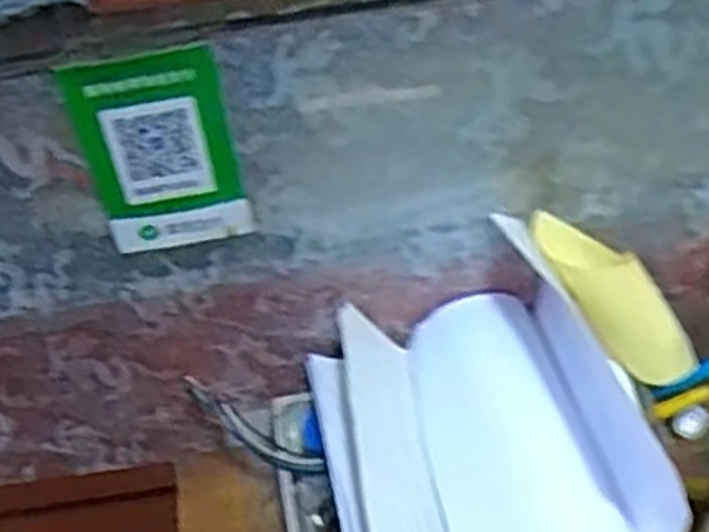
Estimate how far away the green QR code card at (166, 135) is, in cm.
52.4
